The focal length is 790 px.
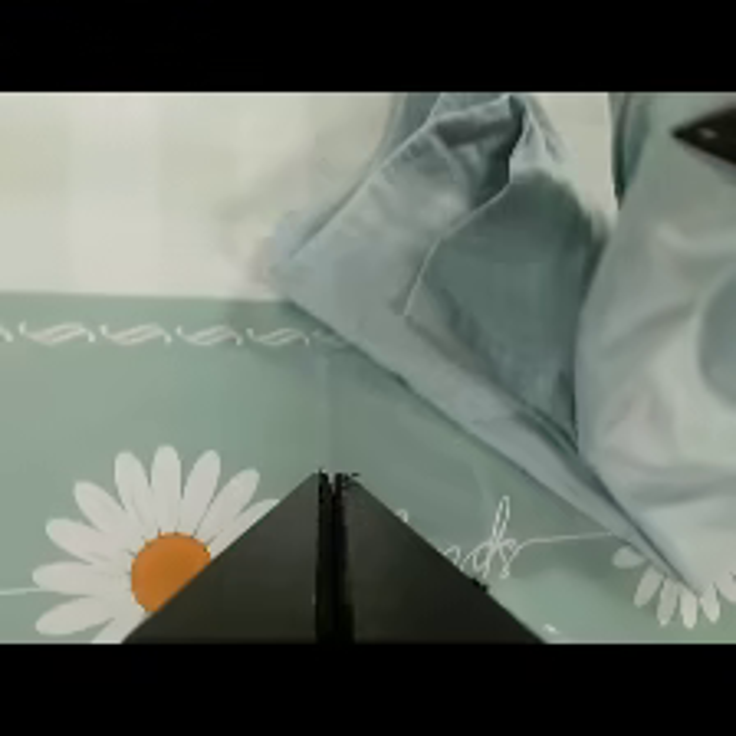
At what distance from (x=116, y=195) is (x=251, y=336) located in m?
0.091

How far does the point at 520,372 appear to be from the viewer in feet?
1.444

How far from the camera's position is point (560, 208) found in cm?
44.8

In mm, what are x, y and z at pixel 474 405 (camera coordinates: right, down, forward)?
(72, 14, 430)

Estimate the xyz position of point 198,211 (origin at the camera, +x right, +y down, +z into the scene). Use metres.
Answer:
(-0.070, -0.082, 0.384)

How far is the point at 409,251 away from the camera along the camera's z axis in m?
0.426

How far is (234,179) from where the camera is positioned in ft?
1.287

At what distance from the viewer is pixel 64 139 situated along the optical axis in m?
0.363

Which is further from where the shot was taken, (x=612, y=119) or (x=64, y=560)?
(x=612, y=119)

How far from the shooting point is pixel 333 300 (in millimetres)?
406

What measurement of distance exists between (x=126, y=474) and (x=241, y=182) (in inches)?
6.05

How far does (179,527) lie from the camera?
0.363 meters

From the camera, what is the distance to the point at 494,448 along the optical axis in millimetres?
432

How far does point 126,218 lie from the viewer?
370 mm

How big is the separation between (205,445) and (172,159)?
0.456 ft

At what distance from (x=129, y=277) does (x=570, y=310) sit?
242 millimetres

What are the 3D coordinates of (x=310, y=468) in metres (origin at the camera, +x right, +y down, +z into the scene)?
(-0.016, 0.043, 0.390)

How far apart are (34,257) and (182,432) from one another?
102 mm

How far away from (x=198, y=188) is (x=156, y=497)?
15.0 centimetres
